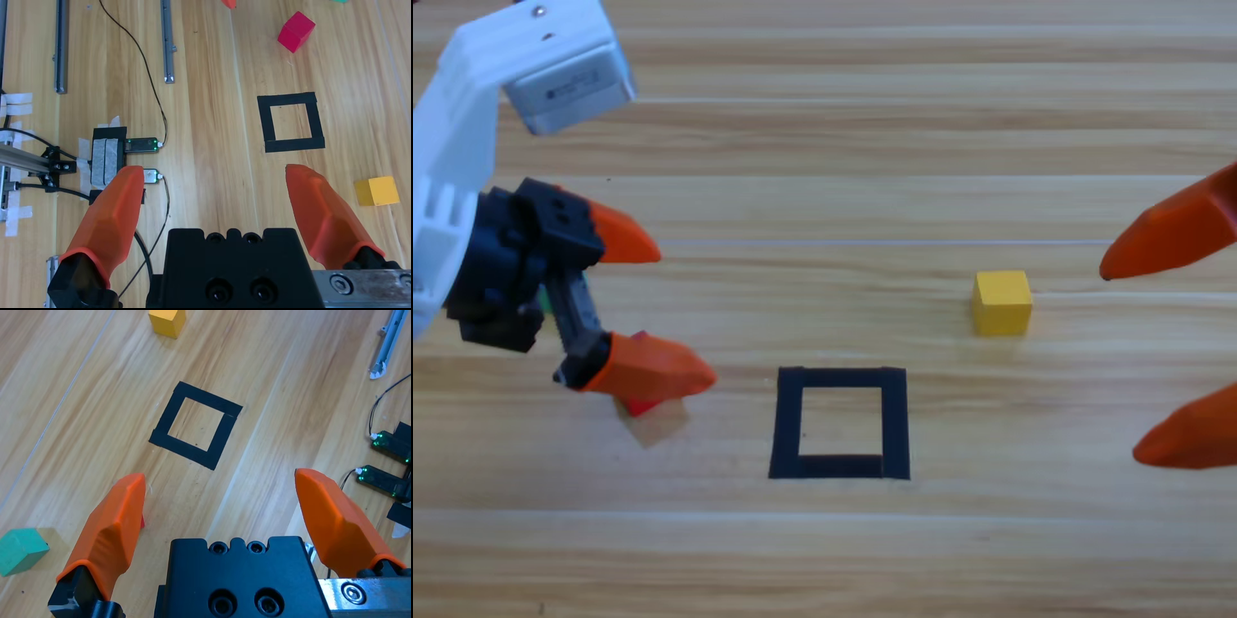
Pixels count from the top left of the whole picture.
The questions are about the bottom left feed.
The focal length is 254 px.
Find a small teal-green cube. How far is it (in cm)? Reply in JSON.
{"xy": [23, 549], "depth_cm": 30.6}
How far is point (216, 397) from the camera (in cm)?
36.7
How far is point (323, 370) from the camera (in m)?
0.363
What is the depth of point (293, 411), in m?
0.355
